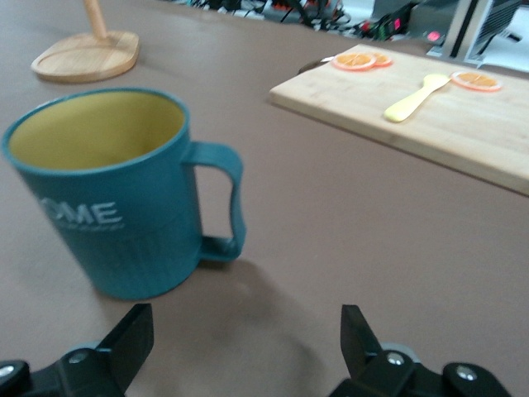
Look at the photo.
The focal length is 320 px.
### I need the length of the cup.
11.8 cm

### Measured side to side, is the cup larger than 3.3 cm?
yes

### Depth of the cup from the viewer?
20.1 cm

